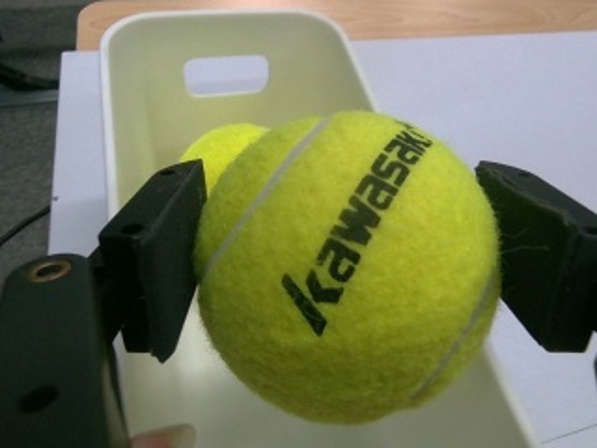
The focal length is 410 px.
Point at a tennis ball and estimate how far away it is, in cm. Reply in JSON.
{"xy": [347, 256], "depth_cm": 7.5}
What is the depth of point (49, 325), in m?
0.060
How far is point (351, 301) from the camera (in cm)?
7.4
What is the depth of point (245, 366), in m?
0.085
